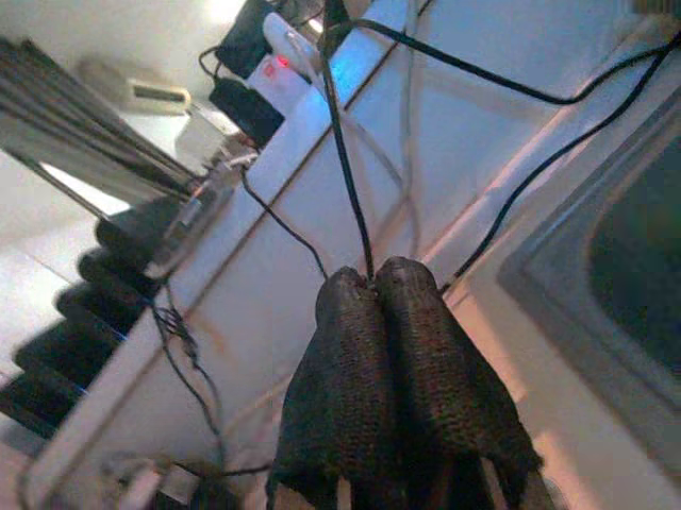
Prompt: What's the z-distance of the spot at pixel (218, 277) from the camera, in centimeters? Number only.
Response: 47.4

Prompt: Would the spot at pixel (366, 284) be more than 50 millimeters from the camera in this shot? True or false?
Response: true

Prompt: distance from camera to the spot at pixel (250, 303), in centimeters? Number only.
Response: 47.8

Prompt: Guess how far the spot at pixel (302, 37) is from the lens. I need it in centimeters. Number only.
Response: 39.6

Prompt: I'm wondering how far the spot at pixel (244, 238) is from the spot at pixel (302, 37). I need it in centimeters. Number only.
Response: 20.4

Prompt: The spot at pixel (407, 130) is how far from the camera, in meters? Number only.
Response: 0.419

